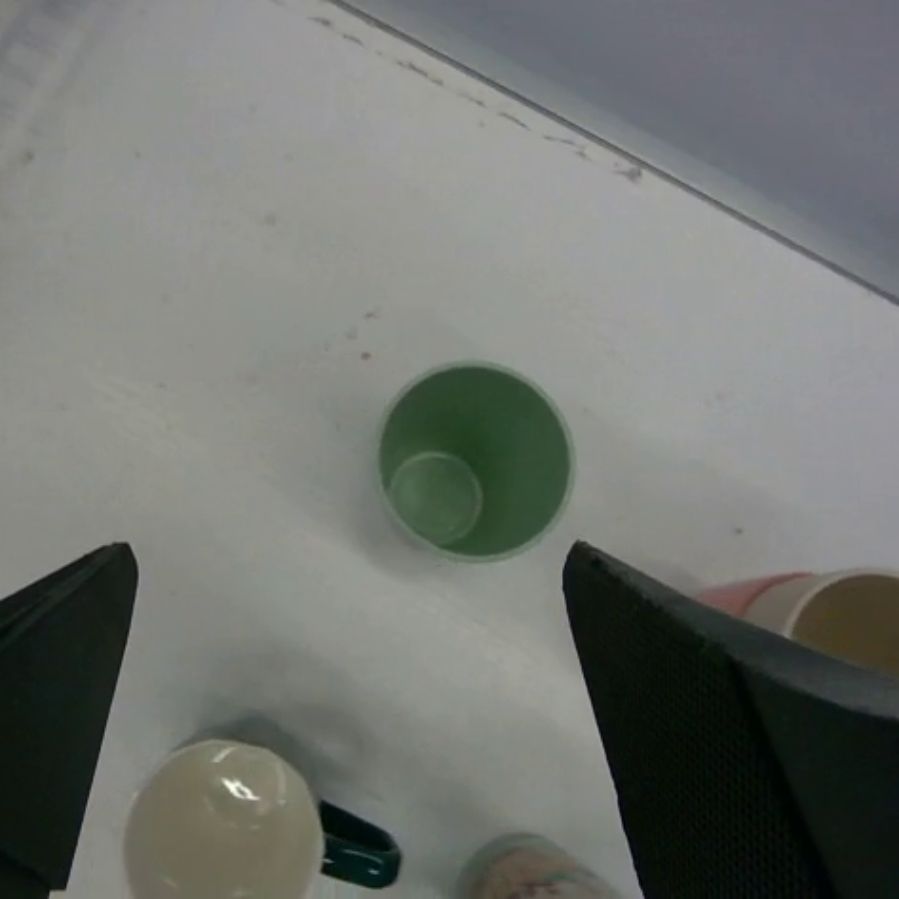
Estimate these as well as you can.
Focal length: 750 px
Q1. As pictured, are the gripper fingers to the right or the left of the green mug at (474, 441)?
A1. left

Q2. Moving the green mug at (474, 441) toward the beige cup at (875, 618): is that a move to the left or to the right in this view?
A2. right

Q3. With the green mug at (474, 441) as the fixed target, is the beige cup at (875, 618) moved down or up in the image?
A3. up

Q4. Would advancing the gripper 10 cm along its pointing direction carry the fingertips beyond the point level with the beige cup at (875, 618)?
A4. Yes.

